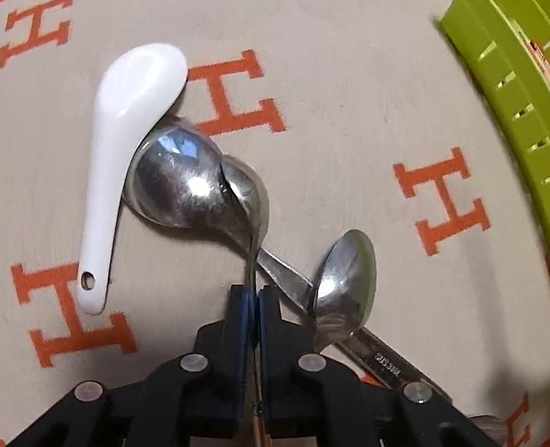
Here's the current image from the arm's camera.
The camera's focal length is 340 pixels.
1. Does the spoon seen at (248, 208) appear deeper in the image than the cloth seen at (348, 85)?
no
2. Which is more close to camera, point (328, 202) or point (462, 83)?
point (328, 202)
3. From this vantage point, how far off is point (491, 427)? (Unit: cm)
about 12.5 centimeters
4. What's the distance from my viewpoint to point (146, 212)? (Unit: cm)
about 12.4 centimeters
